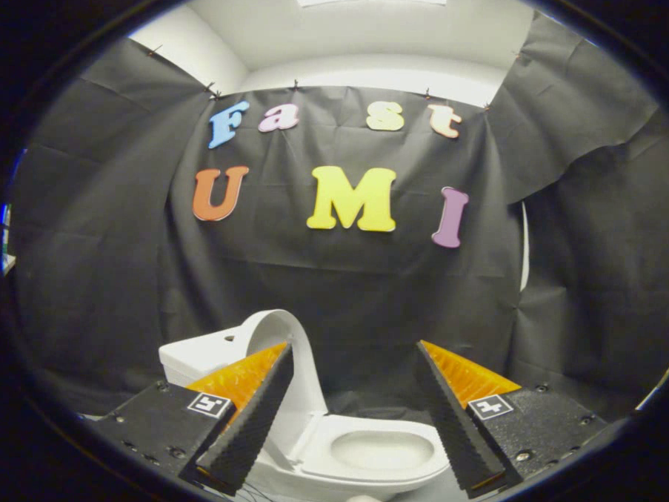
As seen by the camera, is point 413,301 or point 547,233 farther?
point 413,301

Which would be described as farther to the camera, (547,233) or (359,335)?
(359,335)

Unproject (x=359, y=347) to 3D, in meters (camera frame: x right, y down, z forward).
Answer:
(0.114, 0.542, 1.079)

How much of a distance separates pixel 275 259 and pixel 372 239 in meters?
0.469

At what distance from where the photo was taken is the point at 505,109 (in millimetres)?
758

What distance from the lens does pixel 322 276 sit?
108.8 cm

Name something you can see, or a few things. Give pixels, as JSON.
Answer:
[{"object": "lid", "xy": [304, 376]}, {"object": "tank", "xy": [197, 354]}]

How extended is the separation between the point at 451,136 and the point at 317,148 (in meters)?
0.749

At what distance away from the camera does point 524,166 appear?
732 millimetres

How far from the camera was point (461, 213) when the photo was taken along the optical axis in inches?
40.13

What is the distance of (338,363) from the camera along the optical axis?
108.1cm

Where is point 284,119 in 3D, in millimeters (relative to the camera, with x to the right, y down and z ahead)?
(-320, -900, 1197)

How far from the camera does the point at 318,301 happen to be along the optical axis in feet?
3.599

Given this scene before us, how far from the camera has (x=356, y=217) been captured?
3.531 ft

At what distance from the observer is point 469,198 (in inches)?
40.19

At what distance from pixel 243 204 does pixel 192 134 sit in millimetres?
771

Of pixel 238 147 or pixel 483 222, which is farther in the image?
pixel 238 147

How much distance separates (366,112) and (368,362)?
1566 mm
